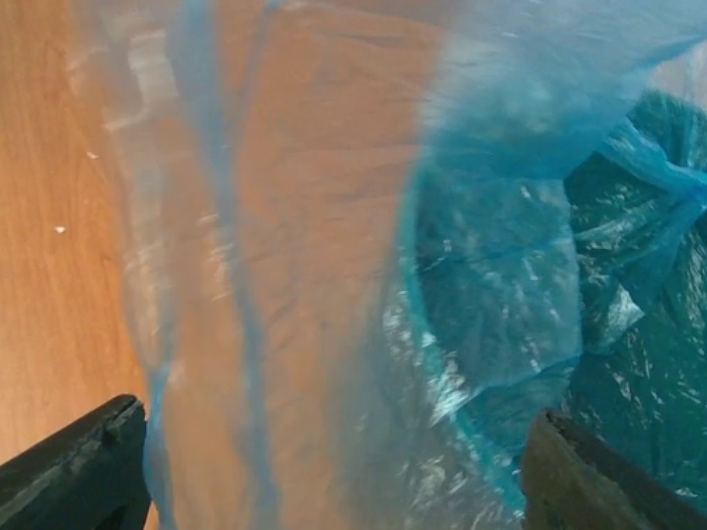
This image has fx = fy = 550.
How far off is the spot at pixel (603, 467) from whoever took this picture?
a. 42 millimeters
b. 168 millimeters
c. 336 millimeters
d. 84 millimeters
d
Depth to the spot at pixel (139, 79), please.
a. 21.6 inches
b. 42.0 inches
a
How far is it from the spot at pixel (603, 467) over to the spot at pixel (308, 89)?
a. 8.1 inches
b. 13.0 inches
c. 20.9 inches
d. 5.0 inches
c
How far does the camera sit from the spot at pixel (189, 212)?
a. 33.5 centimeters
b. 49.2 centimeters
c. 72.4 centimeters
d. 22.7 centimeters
b
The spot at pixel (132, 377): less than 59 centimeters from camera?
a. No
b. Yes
b
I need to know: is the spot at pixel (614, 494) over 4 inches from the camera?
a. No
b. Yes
a
